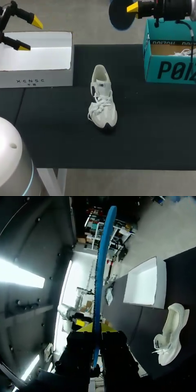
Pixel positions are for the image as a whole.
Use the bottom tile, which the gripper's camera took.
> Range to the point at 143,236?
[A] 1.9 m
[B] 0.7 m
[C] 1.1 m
A
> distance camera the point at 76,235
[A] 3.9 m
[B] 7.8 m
A
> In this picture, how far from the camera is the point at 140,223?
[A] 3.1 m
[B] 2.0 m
B
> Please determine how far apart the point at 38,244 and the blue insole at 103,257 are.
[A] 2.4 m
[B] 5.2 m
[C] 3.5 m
C
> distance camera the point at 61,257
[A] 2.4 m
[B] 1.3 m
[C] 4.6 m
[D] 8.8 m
C
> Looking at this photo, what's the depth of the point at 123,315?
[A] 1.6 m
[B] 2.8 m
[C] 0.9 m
C
